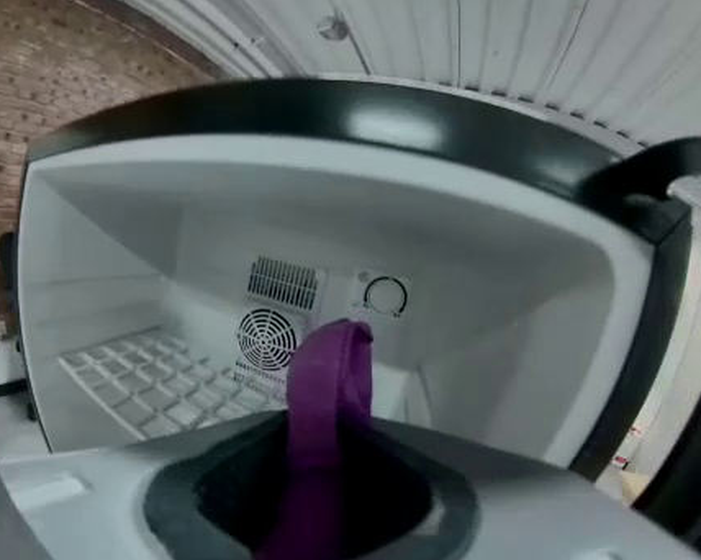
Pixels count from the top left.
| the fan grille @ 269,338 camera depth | 26 cm |
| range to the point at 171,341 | 28 cm |
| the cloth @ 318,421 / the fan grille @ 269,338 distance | 19 cm |
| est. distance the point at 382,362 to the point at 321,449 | 16 cm |
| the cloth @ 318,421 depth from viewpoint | 9 cm |
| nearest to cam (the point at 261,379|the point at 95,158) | the point at 95,158 |
